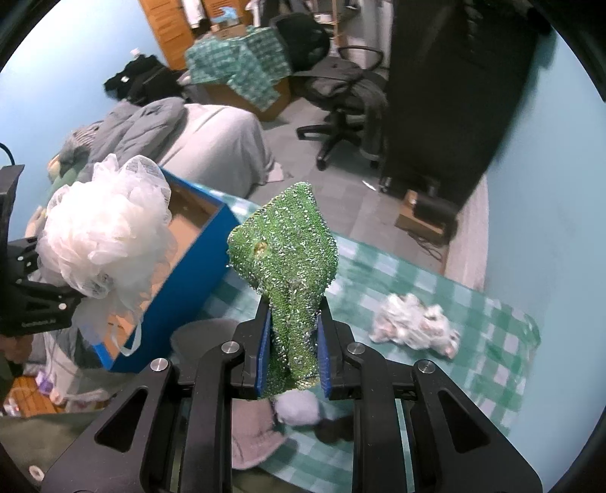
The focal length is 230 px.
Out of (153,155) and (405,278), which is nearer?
(405,278)

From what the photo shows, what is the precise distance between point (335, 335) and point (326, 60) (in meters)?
1.50

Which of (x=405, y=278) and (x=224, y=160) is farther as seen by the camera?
(x=224, y=160)

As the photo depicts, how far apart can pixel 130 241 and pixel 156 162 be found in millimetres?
1096

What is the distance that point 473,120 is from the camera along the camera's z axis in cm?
56.4

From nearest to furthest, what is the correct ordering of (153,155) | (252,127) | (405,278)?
(405,278) → (153,155) → (252,127)

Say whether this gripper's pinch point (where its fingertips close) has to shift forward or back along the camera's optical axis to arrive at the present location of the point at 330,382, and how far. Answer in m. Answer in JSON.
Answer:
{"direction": "back", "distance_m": 0.065}

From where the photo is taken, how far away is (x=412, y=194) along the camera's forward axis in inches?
41.74

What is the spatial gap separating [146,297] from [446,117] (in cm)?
98.6

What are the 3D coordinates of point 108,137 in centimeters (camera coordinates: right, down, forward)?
(-103.2, -60.2, 89.3)

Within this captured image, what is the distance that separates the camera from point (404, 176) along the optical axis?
3.368ft

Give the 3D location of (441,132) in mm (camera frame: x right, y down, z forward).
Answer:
(579, -445, 702)

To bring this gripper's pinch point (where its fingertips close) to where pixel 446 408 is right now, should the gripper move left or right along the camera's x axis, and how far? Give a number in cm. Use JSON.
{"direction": "right", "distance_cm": 4.6}

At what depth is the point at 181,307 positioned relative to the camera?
308mm

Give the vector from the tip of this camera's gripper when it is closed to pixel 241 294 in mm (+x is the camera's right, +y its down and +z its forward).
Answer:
(-84, 42, 231)

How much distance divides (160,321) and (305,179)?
1.22 meters

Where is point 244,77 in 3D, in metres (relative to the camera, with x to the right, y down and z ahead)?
(-0.319, -1.100, 1.222)

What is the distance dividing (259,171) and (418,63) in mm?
1030

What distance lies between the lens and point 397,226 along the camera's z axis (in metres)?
1.13

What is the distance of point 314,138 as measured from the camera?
1521 millimetres

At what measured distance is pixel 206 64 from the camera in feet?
4.14

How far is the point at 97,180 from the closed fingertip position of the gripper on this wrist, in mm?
198

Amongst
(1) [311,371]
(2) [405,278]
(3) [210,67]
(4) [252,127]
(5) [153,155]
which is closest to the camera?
(1) [311,371]

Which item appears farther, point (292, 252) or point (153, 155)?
point (153, 155)

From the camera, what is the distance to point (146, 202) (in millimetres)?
149

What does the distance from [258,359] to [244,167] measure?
1.26m

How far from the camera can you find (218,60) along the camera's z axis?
1200 millimetres
